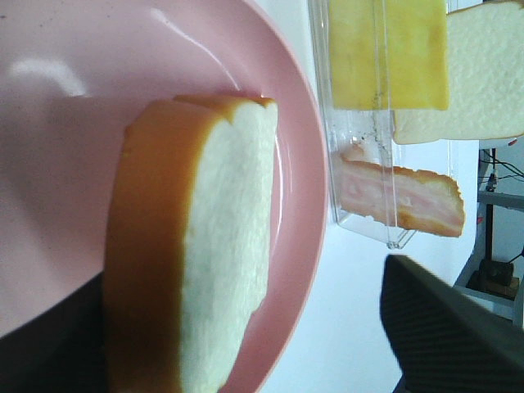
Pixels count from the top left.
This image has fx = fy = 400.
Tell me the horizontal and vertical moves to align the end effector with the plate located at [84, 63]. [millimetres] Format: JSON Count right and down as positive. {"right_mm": -64, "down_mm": -59}
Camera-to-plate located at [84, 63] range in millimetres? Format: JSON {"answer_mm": 150}
